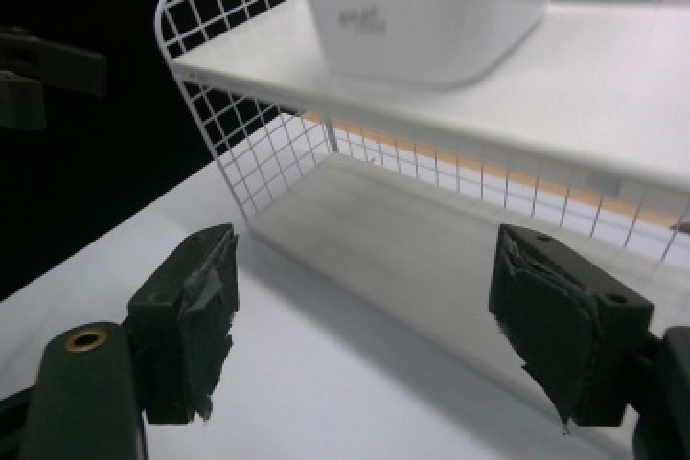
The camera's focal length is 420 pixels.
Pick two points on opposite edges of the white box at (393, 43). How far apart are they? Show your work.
True size ≈ 10.7 cm
Endpoints: (321, 43), (516, 43)
Size in the image = 516 - 321 = 195 px
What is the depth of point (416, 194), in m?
0.441
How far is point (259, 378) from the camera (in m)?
0.350
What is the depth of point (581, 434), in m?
0.262
